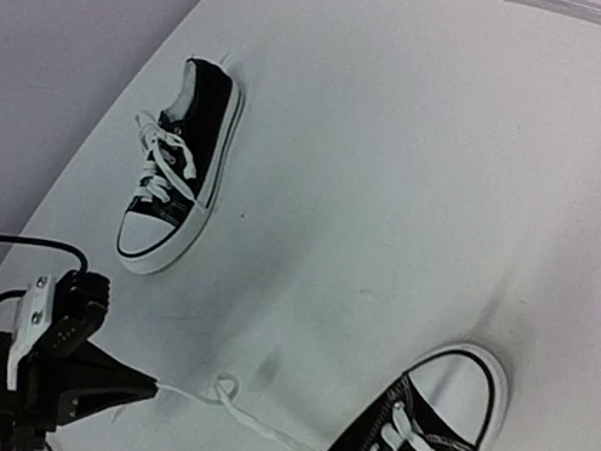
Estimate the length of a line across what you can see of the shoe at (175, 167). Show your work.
Actual size: about 8.4 cm
Edge pixels: (145, 159), (219, 180)
Size in pixels = sqrt((219 - 145)^2 + (180 - 159)^2) = 77 px
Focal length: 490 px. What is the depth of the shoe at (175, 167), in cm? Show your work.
Distance = focal length * actual size / size in pixels = 490 * 8.4 / 77 = 53.5 cm
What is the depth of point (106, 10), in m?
0.651
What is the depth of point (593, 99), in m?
0.377
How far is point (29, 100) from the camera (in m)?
0.624
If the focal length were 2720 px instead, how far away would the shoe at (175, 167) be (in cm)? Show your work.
Distance = focal length * actual size / size in pixels = 2720 * 8.4 / 77 = 296.7 cm
